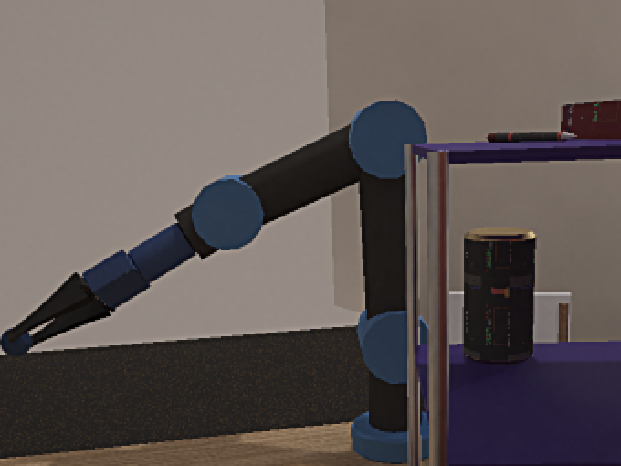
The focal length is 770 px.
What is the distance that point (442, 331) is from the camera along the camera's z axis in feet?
1.571

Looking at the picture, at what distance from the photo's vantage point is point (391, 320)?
0.972 metres

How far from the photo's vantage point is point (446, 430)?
19.23 inches

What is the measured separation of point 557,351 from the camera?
743mm

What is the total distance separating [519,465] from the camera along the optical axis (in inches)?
19.39

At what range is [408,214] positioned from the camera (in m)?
0.767

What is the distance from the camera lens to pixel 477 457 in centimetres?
50.5
